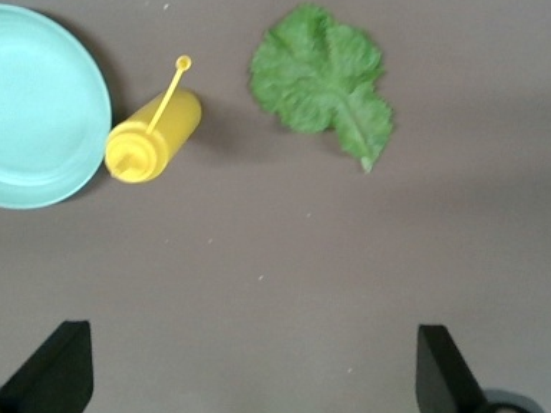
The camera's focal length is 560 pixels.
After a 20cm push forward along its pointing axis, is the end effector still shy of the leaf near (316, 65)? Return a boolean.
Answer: True
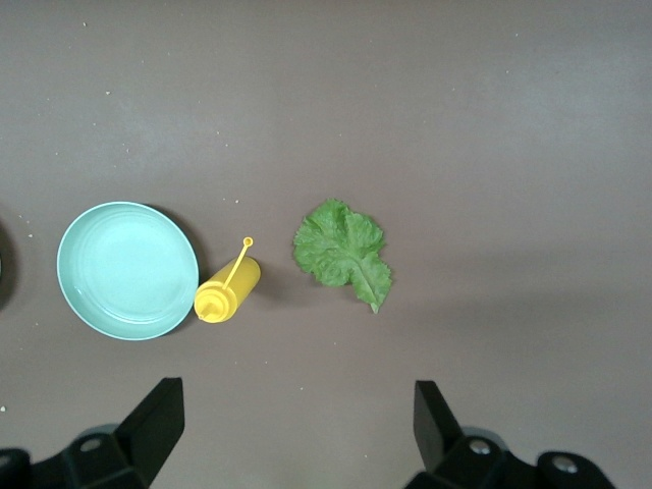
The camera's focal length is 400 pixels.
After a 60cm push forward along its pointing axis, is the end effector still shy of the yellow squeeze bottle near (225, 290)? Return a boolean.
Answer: False
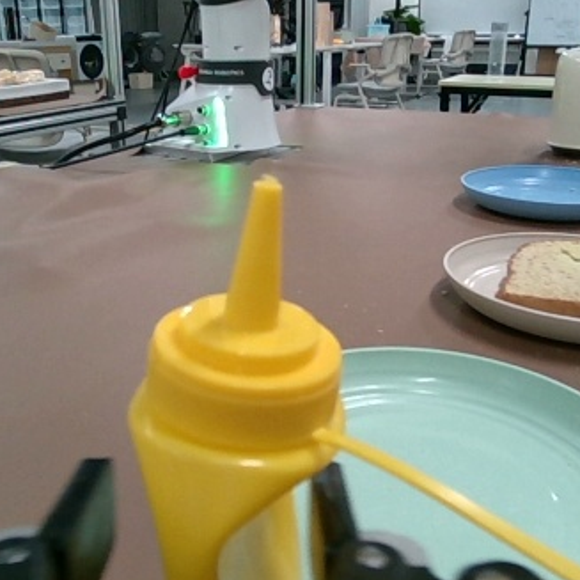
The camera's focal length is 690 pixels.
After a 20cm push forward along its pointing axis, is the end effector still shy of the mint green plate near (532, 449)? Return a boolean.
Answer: False
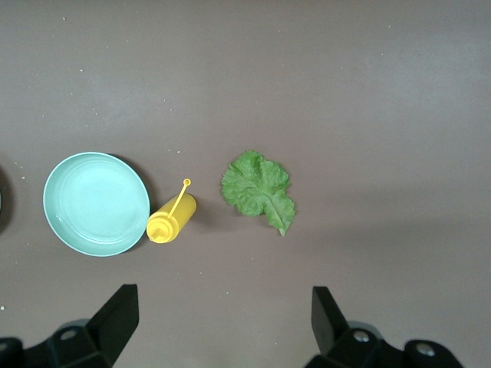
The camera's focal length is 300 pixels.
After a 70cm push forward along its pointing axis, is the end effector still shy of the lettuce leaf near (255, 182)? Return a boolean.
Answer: False
